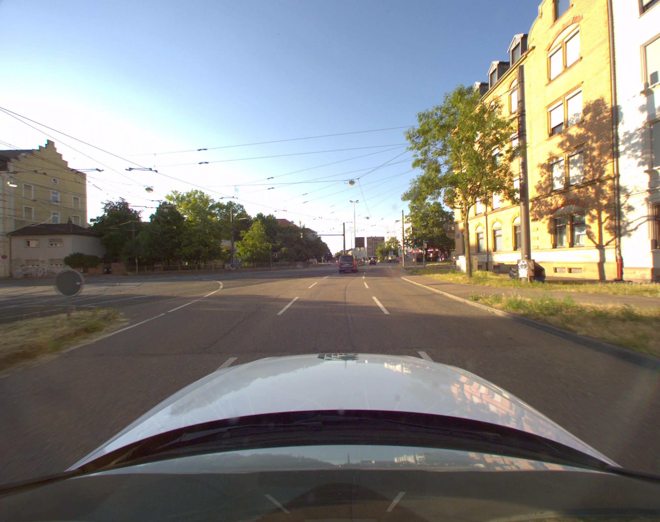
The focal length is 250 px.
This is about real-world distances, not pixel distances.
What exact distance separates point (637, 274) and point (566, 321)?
11.2 m

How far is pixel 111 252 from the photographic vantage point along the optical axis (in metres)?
40.6

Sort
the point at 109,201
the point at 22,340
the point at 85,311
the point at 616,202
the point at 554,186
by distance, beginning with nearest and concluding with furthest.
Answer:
the point at 22,340
the point at 85,311
the point at 616,202
the point at 554,186
the point at 109,201

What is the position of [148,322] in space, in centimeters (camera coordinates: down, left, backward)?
(155, 468, -622)

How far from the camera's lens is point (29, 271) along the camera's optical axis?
37240 mm

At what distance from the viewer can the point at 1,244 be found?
121 ft

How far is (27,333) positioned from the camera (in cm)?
466

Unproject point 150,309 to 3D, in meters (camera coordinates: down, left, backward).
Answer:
(1.52, 5.67, -7.61)

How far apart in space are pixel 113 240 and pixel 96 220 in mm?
4457

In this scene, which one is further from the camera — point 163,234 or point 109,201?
point 109,201

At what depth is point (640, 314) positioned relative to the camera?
5.41 metres

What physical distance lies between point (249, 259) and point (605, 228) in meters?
44.1

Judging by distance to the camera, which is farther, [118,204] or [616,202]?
[118,204]

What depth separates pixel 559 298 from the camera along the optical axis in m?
6.91

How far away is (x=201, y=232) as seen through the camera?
40451mm

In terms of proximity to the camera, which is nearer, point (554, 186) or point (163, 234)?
point (554, 186)

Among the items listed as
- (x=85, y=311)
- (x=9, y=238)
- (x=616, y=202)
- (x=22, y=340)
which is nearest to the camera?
(x=22, y=340)

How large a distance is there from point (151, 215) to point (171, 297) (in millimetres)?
38230

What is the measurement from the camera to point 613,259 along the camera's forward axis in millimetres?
12359

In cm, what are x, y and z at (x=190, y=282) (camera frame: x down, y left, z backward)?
(168, 1092, -1870)

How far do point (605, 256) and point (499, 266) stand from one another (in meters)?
8.09

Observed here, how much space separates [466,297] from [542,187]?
13.3 meters

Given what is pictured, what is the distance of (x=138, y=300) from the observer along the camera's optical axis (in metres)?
9.73
